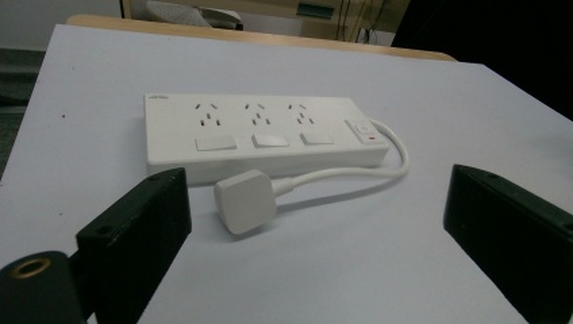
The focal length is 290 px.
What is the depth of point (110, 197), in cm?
19.7
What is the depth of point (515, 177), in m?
0.349
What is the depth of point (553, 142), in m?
0.452
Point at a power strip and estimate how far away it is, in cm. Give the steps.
Position in the image: (219, 135)
Opposite edges: (148, 138), (388, 143)
Size in the image = sqrt((388 - 148)^2 + (143 - 138)^2) = 240 px
Real size ≈ 21.2 cm
Distance from the camera = focal length * real size / size in the image = 290 * 21.2 / 240 = 25.6 cm
